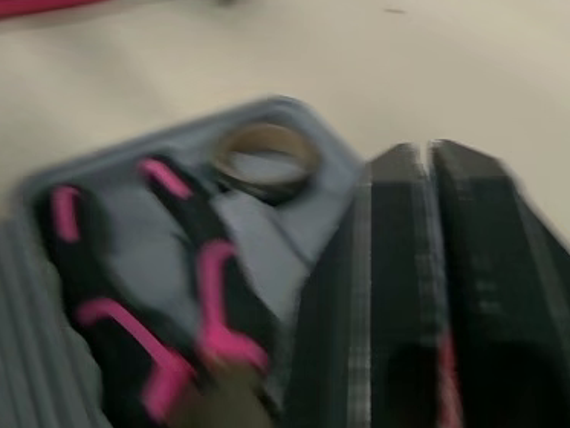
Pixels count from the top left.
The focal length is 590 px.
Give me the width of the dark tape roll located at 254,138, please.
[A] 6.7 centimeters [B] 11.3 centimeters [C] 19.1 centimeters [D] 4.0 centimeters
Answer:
D
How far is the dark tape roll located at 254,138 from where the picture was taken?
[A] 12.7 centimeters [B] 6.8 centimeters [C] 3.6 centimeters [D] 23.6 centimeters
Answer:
D
